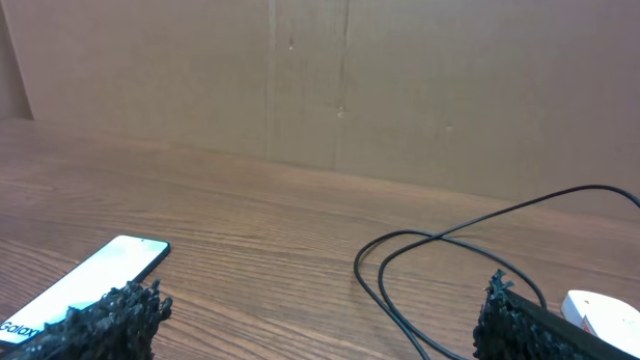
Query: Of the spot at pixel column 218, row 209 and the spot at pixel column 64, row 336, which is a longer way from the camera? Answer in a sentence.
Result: From the camera's viewpoint, the farther of the spot at pixel column 218, row 209 and the spot at pixel column 64, row 336 is the spot at pixel column 218, row 209.
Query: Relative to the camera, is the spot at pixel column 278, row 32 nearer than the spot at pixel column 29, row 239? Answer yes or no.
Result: No
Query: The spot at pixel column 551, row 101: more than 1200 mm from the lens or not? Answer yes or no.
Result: No
